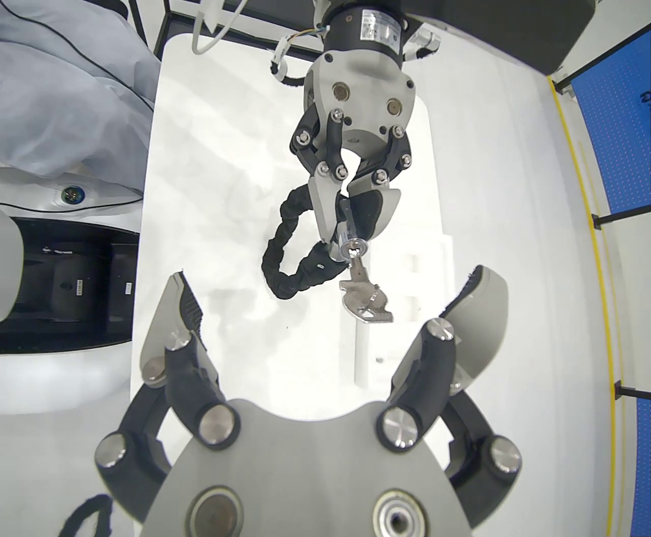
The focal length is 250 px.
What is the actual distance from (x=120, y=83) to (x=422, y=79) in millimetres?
1851

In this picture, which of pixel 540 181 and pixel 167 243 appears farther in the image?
pixel 540 181

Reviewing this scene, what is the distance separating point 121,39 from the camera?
478mm

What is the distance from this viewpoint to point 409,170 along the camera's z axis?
562mm

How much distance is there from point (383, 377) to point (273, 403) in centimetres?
19.3

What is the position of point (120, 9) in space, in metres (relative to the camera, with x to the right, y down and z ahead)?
(-0.499, -0.639, 0.545)

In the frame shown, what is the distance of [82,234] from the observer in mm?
588

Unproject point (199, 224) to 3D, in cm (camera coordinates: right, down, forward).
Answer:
(-19.4, -5.7, 39.9)

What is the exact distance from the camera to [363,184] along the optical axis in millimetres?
174

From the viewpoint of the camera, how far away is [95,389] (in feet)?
1.741

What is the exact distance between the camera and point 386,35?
0.473 ft

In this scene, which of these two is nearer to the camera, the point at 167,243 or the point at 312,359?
the point at 167,243

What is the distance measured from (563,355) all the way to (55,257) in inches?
105.44

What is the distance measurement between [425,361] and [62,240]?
0.865m

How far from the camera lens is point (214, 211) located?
1.345 feet

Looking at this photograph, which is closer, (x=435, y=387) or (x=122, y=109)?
(x=435, y=387)

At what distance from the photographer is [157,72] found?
53.5 cm
